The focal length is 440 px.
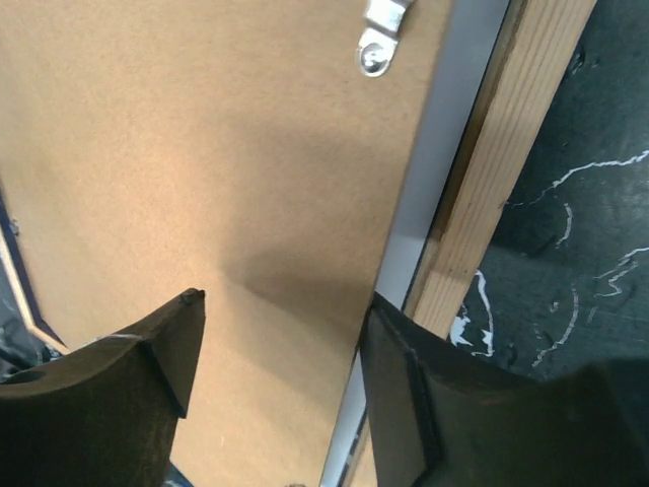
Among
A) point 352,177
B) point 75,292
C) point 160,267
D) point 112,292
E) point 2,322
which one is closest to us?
point 352,177

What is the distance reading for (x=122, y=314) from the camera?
0.812 feet

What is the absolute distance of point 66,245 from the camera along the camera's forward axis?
257 mm

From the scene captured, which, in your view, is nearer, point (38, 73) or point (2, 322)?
point (38, 73)

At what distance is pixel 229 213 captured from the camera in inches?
5.99

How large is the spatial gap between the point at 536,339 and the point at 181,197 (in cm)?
15.2

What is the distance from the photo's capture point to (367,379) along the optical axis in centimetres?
13.7

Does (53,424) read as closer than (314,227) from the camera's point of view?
Yes

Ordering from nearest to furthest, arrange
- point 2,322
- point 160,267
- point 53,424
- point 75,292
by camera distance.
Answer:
1. point 53,424
2. point 160,267
3. point 75,292
4. point 2,322

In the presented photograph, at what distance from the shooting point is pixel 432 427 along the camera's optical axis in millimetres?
73

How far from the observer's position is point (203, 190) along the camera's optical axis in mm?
155

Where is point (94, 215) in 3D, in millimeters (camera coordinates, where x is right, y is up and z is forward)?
(-117, 14, 216)

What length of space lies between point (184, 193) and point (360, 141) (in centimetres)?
8.0

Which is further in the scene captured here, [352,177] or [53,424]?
[352,177]

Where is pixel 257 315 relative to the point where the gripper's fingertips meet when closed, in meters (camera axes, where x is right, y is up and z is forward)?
(-0.010, -0.008, 0.018)

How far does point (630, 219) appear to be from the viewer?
14.5cm

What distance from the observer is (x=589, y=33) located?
128 millimetres

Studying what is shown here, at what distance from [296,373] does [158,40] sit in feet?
0.414

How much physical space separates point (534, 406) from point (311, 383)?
12.6cm

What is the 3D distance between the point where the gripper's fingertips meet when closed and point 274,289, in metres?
0.008

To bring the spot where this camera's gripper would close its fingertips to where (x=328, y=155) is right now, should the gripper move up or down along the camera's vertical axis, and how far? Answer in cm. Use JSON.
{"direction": "up", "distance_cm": 4.3}

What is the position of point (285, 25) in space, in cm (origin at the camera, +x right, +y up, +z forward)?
(-1.0, 5.5, 11.2)

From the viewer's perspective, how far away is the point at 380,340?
0.377ft

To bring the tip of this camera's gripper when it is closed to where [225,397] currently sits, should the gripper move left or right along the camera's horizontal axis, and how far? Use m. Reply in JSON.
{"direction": "left", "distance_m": 0.032}

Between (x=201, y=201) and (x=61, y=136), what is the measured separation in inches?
3.95

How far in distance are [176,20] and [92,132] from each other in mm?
79

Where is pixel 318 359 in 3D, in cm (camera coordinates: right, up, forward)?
(-0.2, -4.1, 15.6)
